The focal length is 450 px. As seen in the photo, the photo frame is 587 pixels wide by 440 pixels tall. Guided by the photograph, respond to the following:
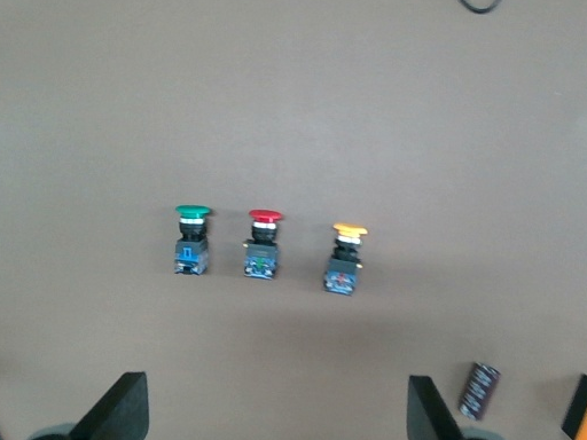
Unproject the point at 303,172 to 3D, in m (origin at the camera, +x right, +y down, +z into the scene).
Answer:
(0.012, -0.057, 0.533)

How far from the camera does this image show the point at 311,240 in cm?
53.8

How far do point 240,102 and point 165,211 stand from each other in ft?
0.524

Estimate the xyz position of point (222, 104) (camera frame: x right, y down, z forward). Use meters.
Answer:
(-0.084, -0.137, 0.534)

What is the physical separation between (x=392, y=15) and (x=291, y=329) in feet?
1.292

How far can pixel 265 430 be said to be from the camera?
55.5 cm

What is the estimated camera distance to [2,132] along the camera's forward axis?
1.817 ft

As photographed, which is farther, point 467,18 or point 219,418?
point 219,418

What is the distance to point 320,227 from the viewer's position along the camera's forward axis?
0.536 m

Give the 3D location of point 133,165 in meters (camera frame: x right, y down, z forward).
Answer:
(-0.194, -0.066, 0.546)

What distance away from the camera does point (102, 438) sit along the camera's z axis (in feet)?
0.388

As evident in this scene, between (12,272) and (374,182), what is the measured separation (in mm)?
463

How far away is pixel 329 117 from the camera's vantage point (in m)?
0.527

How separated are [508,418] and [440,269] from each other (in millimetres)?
208

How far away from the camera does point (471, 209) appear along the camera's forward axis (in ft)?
1.714

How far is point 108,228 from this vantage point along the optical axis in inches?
21.78

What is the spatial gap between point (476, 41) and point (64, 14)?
0.489 metres

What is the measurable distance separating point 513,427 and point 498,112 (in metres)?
0.388

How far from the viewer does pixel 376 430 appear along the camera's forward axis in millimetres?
546

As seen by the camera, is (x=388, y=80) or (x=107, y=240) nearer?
(x=388, y=80)

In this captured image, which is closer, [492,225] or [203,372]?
[492,225]
